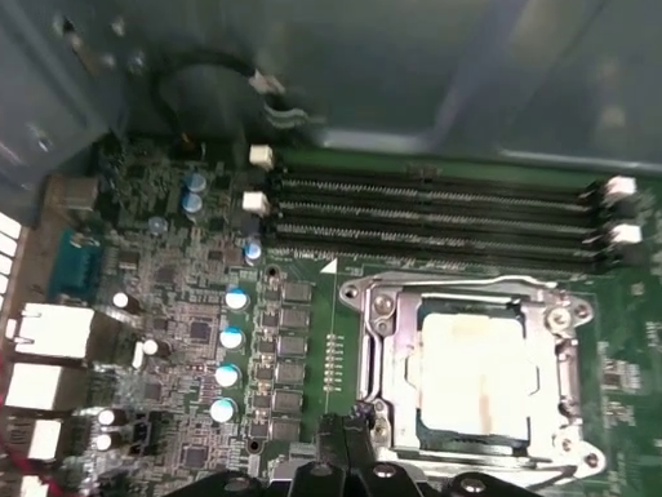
- closer to camera: the spot at pixel (347, 252) or the spot at pixel (168, 78)? Tell me briefly.
- It's the spot at pixel (168, 78).
- How far does the spot at pixel (561, 486) lie from the point of view of this shot? Tell me briefly.
- The depth is 195 millimeters.
- What's the distance from my viewpoint to the spot at pixel (160, 413)? Tell me briefly.
- It's about 193 millimeters away.
